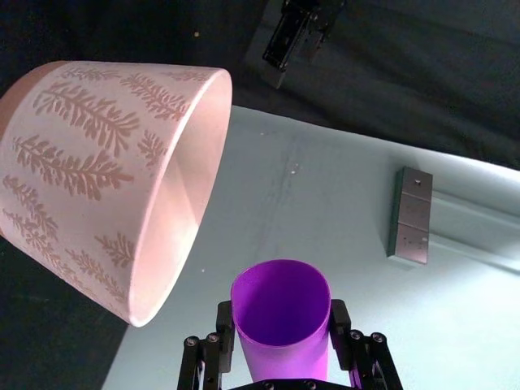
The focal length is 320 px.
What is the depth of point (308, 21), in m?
0.257
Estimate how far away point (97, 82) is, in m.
0.124
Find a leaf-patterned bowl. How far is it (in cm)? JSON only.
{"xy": [97, 162], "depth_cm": 11.0}
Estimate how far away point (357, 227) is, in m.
0.840
